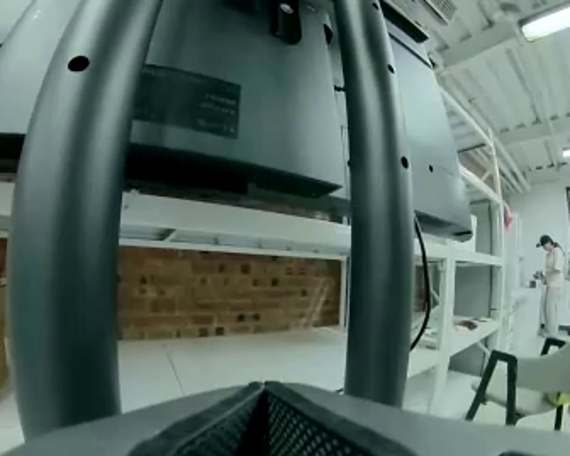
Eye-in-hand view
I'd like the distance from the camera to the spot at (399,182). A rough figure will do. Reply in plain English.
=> Measured from the camera, the spot at (399,182) is 18 cm away.
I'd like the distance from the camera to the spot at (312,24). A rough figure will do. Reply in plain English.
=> Measured from the camera, the spot at (312,24) is 31 cm away.
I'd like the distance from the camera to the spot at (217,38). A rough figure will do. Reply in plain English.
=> Measured from the camera, the spot at (217,38) is 22 cm away.
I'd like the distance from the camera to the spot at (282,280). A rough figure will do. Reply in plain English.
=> Measured from the camera, the spot at (282,280) is 123 cm away.
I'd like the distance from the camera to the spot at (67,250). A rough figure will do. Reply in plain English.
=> Measured from the camera, the spot at (67,250) is 10 cm away.
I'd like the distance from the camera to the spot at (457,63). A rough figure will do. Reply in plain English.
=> Measured from the camera, the spot at (457,63) is 177 cm away.
